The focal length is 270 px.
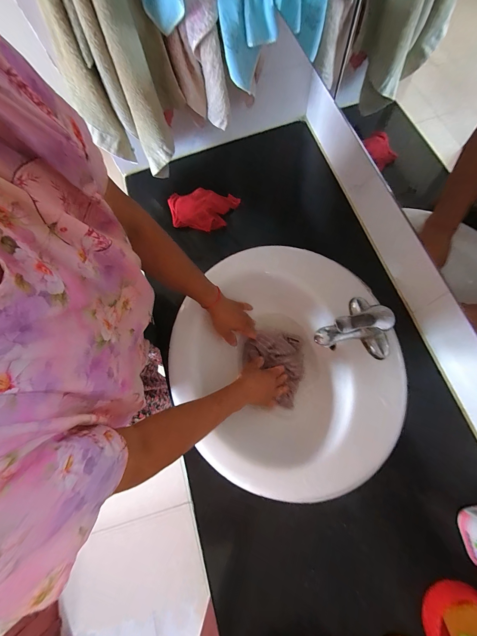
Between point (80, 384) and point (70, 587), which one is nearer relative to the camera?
point (80, 384)

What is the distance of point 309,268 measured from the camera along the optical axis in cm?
59.3

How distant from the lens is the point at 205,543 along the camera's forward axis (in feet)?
1.522

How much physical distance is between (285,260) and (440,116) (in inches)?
82.04

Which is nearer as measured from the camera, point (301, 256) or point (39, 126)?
point (39, 126)

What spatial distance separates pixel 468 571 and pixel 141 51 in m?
0.989

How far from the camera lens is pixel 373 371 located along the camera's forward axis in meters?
0.512

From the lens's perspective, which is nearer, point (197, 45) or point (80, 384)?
point (80, 384)

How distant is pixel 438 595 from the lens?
15.84 inches

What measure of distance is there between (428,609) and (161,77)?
1.013m

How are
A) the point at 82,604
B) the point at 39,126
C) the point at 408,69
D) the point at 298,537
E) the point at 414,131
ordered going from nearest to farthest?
1. the point at 39,126
2. the point at 298,537
3. the point at 408,69
4. the point at 414,131
5. the point at 82,604

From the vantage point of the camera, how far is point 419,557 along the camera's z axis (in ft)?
1.399

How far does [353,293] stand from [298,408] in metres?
0.282

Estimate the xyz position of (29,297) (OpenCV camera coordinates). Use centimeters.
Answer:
(-16.5, -1.6, 21.1)

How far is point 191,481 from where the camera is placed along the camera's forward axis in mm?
486

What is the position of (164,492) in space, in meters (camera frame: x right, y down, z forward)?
(-0.333, 0.786, 1.200)

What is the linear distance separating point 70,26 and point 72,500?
0.629 m

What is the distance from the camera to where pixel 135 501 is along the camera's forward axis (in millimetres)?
1188

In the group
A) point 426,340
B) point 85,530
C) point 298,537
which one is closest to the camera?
point 85,530

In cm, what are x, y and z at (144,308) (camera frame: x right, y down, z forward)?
(-13.4, -1.3, 38.1)

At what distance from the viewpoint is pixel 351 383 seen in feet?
1.721

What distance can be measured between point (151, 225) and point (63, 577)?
1.370ft

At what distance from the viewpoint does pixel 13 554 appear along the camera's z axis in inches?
7.48
